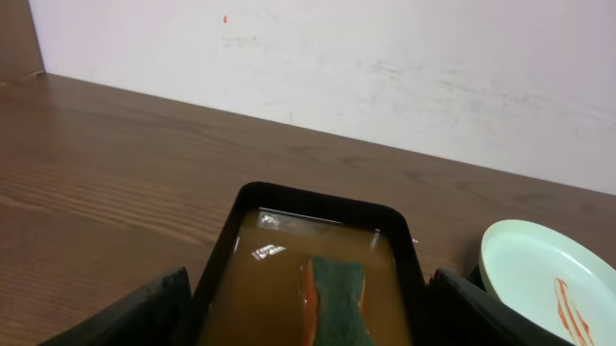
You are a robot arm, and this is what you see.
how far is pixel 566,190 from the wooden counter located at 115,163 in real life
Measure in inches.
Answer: Approximately 30.8 inches.
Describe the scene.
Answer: A dark-rimmed tray with a brown inside sits on a brown wood-look surface, holding a dark green and reddish-brown item. To its right is a pale round dish with an orange item on it. A white wall is behind, and dark gripper fingers show at the bottom.
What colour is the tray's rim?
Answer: Black.
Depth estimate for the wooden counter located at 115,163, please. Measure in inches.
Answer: Approximately 15.9 inches.
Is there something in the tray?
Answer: Yes, there is.
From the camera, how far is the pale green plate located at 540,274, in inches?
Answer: It's 13.6 inches away.
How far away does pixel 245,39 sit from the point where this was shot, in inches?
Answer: 21.3 inches or so.
